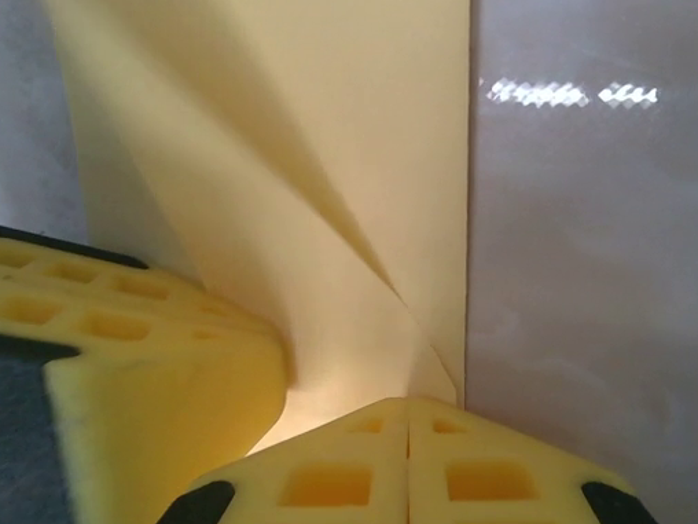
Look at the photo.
[request] Going 50 millimeters along the direction the fingers point: short of the paper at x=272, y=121 still? Yes or no?
[reply] No.
[request] to reach the paper do the jaws go right? Yes or no?
[reply] No.
[request] wrist camera: gripper needs up or down to point at the paper? Tell me briefly.
[reply] Direction: up.
